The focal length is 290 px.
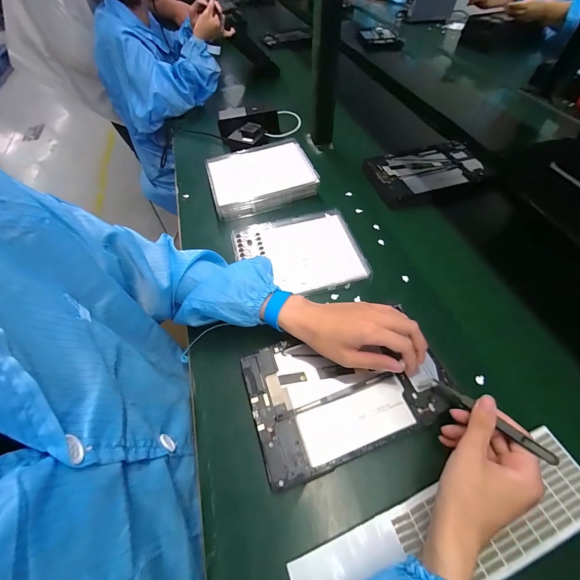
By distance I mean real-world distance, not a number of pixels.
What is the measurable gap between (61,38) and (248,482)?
1.50 m

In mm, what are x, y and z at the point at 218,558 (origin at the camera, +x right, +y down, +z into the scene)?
(-71, 268, 305)

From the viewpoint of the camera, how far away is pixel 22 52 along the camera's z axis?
0.98 metres

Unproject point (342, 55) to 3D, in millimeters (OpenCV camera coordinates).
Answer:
(214, -957, 1095)

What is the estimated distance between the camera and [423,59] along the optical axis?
44.07 inches

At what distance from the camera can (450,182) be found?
579 mm

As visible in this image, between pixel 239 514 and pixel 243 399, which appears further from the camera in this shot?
pixel 243 399

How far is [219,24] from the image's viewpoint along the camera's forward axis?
2.428 ft

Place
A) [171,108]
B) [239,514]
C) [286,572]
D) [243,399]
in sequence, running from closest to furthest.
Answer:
[286,572], [239,514], [243,399], [171,108]

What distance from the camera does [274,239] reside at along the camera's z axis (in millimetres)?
525

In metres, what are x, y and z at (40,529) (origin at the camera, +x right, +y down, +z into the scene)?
(-0.130, 0.123, 0.157)

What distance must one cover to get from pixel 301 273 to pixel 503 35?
4.332ft

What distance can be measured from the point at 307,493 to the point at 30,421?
278mm

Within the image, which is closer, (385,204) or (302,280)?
(302,280)

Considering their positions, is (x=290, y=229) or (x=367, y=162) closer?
(x=290, y=229)

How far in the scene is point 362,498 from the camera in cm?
32.3

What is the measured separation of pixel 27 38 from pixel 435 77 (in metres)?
1.55

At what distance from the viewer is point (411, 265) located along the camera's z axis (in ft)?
1.57

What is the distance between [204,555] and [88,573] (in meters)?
0.18

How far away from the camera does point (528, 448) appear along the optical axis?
278 millimetres

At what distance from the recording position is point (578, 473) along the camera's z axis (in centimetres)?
32.9

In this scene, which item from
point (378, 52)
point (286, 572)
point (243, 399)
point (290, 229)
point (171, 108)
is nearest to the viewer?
point (286, 572)

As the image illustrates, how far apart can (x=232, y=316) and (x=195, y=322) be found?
0.197ft
